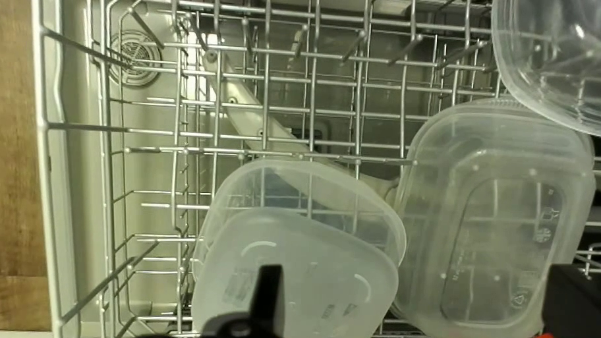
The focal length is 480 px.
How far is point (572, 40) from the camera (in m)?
0.36
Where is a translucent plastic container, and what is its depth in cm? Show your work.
Location: (496, 192)
Endpoints: (397, 199), (576, 245)
Span in pixels = sqrt((576 - 397)**2 + (245 - 199)**2) = 185 px
Physical span ~ 15.1 cm
Depth = focal length * physical span / span in pixels = 480 * 15.1 / 185 = 39.2 cm
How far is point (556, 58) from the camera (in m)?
0.37
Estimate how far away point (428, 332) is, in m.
0.43
